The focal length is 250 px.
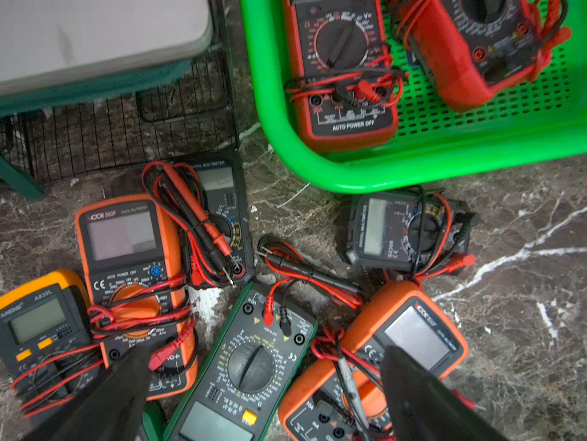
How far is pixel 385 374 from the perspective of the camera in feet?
0.327

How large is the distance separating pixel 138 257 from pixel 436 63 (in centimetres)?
30.6

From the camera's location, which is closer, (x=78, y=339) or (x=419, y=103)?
(x=78, y=339)

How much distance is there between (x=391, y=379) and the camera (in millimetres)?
95

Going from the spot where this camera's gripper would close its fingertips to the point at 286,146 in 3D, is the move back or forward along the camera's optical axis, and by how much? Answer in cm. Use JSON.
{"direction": "forward", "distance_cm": 6.6}

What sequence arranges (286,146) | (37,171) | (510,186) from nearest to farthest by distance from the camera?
(286,146)
(37,171)
(510,186)

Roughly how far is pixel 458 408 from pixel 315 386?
6.97 inches

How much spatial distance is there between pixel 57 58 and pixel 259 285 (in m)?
0.197

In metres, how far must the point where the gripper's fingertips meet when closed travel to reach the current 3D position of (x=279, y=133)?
0.122

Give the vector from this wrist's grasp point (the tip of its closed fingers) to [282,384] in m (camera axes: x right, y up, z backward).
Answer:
(0.000, -0.094, -0.137)

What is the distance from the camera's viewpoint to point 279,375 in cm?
23.1

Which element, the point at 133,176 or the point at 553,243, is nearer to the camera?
the point at 133,176

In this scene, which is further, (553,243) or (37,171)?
(553,243)

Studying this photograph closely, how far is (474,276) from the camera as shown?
282mm

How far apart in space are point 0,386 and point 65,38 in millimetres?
344

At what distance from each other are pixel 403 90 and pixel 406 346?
22.9 cm

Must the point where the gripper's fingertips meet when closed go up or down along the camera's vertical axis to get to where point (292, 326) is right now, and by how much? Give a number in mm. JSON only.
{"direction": "down", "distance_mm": 42}

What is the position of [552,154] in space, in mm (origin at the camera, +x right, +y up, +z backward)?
(165, 40, -181)

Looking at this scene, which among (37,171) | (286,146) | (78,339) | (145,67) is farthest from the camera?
(37,171)

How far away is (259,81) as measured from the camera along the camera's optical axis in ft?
0.517

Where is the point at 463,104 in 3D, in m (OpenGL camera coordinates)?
(0.147, 0.095, -0.236)

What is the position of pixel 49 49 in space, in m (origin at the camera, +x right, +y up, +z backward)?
(-0.093, 0.061, -0.083)

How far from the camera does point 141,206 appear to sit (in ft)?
0.650

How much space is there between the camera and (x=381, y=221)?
0.224 metres

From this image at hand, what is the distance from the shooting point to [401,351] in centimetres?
9.4

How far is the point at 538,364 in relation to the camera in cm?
29.1

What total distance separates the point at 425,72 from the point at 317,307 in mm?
244
